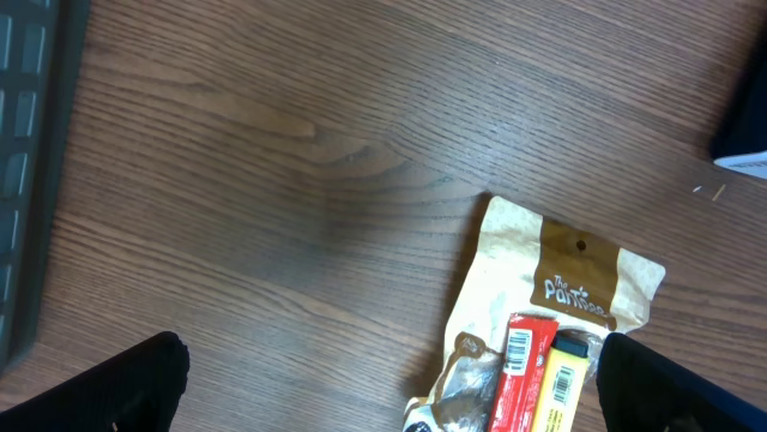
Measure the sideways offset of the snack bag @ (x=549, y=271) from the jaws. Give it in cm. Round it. 11 cm right
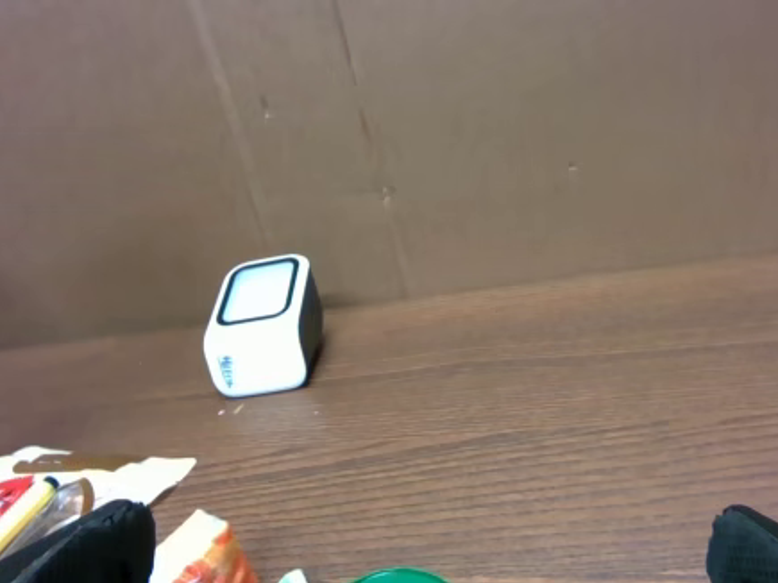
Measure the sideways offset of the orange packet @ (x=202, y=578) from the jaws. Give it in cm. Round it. 12 cm left
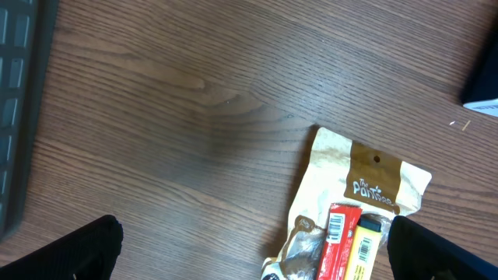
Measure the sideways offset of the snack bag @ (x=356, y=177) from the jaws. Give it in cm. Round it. 11 cm right
